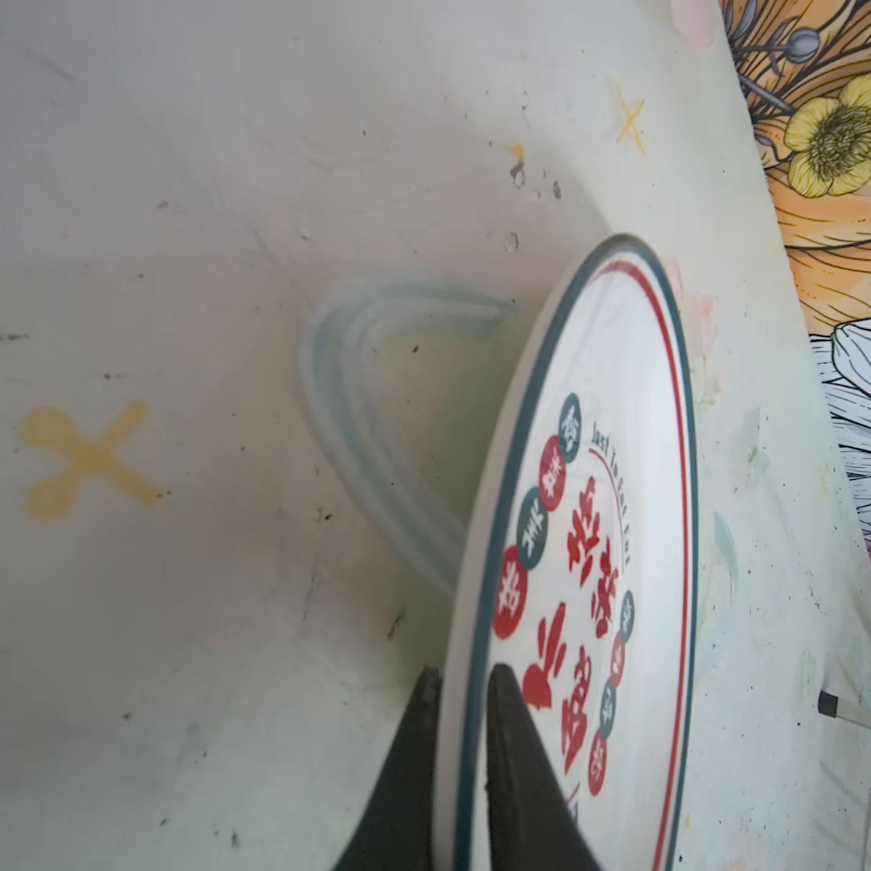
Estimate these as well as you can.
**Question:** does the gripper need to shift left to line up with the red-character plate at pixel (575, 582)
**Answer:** no

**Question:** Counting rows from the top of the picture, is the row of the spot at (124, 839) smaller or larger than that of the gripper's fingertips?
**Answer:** The row number is larger for the spot at (124, 839).

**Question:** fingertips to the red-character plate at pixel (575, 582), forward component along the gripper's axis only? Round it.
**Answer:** Roughly 6 centimeters ahead of the tips.

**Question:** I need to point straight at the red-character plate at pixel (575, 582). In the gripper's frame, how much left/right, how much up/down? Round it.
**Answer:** Move the gripper 4 centimeters to the right and 3 centimeters down.

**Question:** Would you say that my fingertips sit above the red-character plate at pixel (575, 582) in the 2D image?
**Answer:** No.

